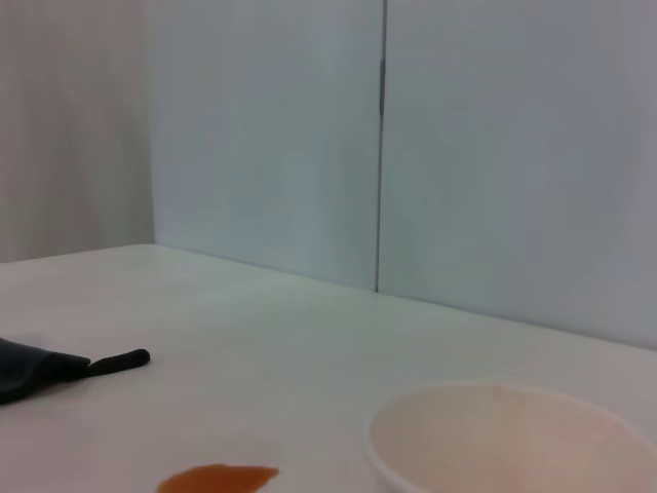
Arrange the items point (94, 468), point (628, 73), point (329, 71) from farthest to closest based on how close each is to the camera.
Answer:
point (329, 71), point (628, 73), point (94, 468)

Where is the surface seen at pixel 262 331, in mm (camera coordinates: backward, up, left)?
(-504, -67, 59)

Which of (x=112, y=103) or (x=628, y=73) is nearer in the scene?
(x=628, y=73)

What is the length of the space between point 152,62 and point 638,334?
642 mm

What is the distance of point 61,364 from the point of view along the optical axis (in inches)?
15.06

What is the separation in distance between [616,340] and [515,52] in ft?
0.76

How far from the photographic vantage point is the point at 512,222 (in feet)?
1.67

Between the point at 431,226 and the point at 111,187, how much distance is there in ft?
2.72

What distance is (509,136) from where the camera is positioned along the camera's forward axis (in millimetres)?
500

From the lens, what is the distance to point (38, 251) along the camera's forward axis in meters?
1.41

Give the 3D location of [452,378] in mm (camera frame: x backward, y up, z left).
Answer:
(-403, -84, -75)

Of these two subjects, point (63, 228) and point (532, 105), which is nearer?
point (532, 105)

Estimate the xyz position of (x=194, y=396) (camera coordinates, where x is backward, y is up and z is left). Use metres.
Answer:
(-0.382, -0.091, 0.086)

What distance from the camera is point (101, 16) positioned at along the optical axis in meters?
1.14

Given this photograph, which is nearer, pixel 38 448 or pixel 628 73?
pixel 38 448

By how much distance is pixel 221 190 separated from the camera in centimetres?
74.6

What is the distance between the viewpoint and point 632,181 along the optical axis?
0.45m

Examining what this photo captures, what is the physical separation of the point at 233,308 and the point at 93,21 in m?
0.83

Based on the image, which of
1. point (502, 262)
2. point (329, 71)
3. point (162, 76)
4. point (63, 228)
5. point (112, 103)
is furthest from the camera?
point (63, 228)

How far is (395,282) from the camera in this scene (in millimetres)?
593

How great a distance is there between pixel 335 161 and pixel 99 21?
29.63 inches

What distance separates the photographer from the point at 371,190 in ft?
1.96

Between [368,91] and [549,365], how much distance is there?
0.30 metres
